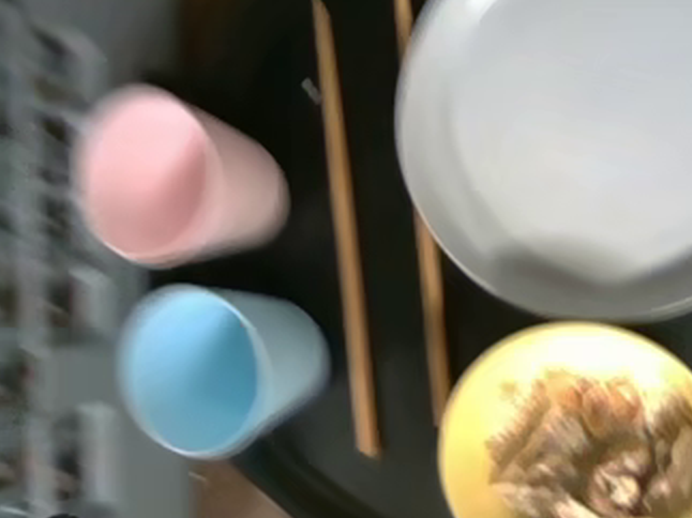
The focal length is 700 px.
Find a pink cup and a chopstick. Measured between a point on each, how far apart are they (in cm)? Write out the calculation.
Pink cup: at (178, 180), depth ≈ 34.0 cm
Chopstick: at (331, 105), depth ≈ 36.9 cm
Offset in the image plane ≈ 8.5 cm
Depth offset = 36.9 − 34.0 = 2.9 cm
Distance = √(offset in the image plane² + depth offset²) = √(8.5² + 2.9²) = 9.0 cm
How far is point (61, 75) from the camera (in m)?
0.342
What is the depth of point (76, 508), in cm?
35.8
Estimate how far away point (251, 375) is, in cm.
36.1
